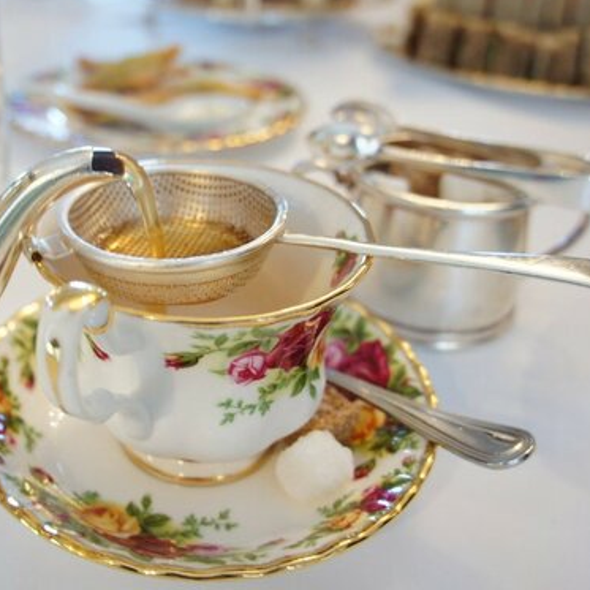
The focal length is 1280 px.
Q: distance from camera to the tea strainer? [cm] Answer in JSON.
A: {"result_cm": 36.7}
Q: Estimate the distance that separates the teacup seen at (x=200, y=348) and the white sugar cube seen at (x=313, y=467). [cm] Answer in JSON.
A: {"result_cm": 5.0}
Q: How far back from the lens is the teacup seen at (x=200, y=348)? [cm] Answer in JSON.
A: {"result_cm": 34.6}
